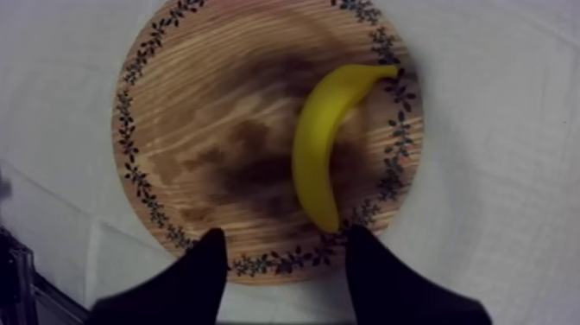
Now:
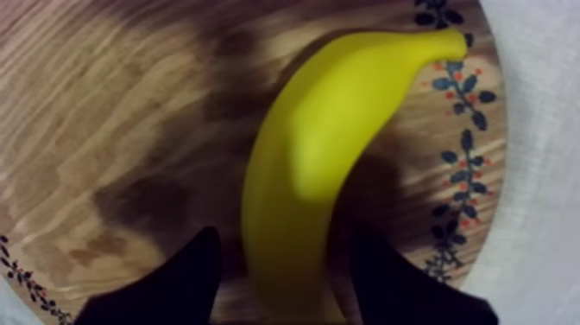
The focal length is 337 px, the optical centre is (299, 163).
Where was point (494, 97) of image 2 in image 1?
[414, 96]
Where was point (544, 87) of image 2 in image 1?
[451, 98]
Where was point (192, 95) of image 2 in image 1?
[279, 84]
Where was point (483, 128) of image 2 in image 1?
[409, 110]
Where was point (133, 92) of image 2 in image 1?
[251, 79]
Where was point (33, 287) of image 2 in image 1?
[142, 185]
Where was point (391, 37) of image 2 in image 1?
[364, 66]
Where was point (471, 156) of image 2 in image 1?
[404, 124]
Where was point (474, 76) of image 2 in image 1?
[404, 86]
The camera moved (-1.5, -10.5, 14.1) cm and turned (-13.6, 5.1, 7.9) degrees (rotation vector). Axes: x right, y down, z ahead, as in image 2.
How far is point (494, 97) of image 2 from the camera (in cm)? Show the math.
Same point in image 1: (414, 96)
Lens distortion: too large to triangulate
Estimated depth ≈ 11.4 cm
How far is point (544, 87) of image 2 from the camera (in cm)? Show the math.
Same point in image 1: (451, 98)
Lens distortion: too large to triangulate
Estimated depth ≈ 12.4 cm
